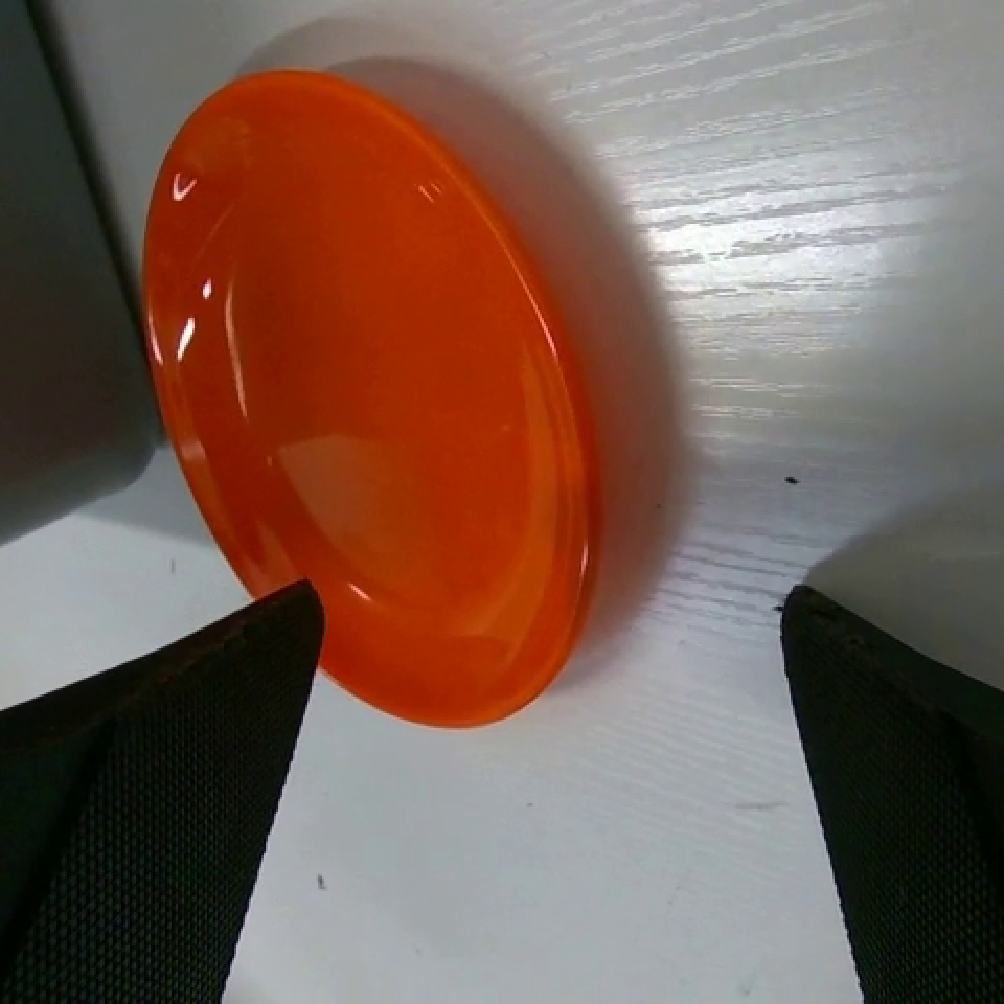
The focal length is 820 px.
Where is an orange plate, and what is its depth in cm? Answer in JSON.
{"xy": [364, 388], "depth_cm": 19.2}
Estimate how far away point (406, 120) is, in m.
0.147
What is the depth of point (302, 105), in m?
0.159
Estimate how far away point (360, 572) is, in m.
0.221
